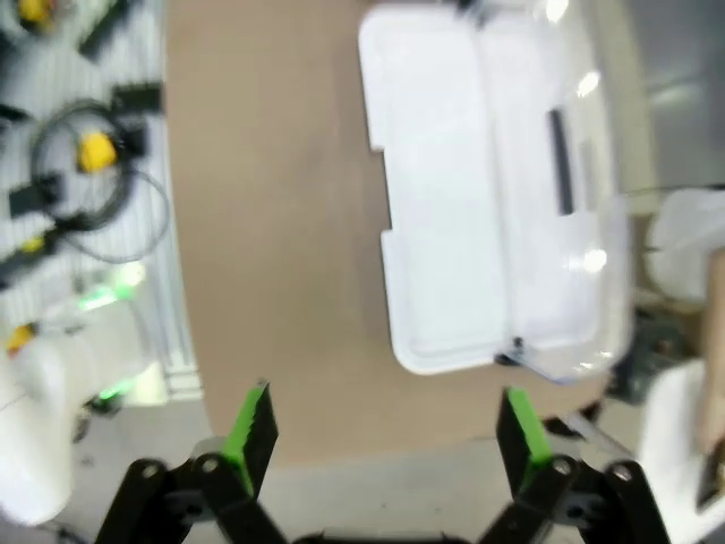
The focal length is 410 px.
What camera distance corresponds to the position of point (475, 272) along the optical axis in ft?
1.70

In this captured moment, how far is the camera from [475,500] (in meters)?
1.66

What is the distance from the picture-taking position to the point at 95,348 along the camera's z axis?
47.4 centimetres

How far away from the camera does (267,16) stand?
1.491 ft

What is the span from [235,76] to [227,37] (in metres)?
0.06

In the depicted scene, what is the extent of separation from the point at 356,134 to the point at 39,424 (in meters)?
0.49

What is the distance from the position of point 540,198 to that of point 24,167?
88.7 centimetres

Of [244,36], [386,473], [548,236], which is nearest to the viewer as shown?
[244,36]

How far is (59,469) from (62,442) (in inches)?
1.43

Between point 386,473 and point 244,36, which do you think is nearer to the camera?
point 244,36

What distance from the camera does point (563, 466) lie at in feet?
0.31

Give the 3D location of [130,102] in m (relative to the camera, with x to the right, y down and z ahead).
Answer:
(-0.390, -0.301, 0.566)

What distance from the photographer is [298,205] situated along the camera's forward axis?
494 millimetres

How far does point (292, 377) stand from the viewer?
1.707ft

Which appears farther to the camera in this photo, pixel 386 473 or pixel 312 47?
pixel 386 473

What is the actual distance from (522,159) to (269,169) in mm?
331

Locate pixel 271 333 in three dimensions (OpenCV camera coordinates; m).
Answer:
(-0.118, 0.065, 0.510)

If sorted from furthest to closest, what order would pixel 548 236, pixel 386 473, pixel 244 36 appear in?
1. pixel 386 473
2. pixel 548 236
3. pixel 244 36

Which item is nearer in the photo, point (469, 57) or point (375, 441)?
point (469, 57)

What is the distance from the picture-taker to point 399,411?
1.776ft

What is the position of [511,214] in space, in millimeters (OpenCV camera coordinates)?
(194, -89, 515)

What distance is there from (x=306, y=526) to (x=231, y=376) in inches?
56.92

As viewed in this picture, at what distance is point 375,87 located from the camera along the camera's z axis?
0.47m
